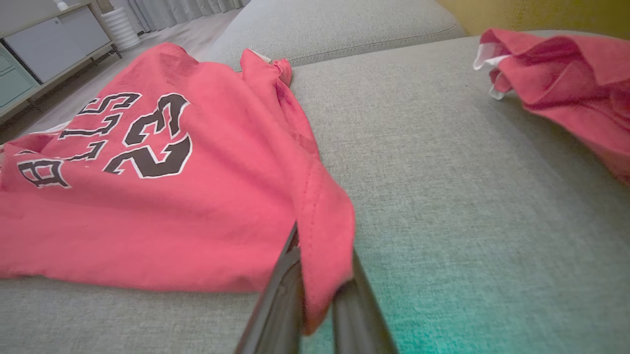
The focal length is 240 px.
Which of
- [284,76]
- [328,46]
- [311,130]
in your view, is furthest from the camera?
[328,46]

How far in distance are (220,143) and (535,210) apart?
0.186m

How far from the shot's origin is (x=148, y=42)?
2.502 m

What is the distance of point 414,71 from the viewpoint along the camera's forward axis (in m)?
0.231

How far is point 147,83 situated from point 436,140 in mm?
280

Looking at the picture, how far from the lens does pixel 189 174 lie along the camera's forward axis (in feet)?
0.530

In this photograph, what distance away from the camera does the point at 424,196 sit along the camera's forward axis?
13.0cm

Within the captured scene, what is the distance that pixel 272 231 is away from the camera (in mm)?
124

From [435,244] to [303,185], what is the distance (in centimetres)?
6.8

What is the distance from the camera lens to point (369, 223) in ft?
0.410

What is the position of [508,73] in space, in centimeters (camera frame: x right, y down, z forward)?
(10.8, -6.9, 13.2)

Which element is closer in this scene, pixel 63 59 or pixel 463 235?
pixel 463 235

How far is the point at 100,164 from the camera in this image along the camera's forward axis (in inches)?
7.58

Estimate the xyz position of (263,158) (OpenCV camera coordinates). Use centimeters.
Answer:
(-3.3, -2.4, 15.4)

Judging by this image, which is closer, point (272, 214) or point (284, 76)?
point (272, 214)

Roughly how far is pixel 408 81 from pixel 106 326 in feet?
0.892

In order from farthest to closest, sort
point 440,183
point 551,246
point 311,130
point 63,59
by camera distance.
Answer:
point 63,59 → point 311,130 → point 440,183 → point 551,246

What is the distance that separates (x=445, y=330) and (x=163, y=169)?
0.191 meters

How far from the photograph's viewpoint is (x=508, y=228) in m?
0.111

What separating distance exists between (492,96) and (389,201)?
0.427ft

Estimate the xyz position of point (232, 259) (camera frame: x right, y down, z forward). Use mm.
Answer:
(-40, 30, 116)

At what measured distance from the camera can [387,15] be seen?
44.3 cm

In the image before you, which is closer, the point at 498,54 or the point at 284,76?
the point at 498,54
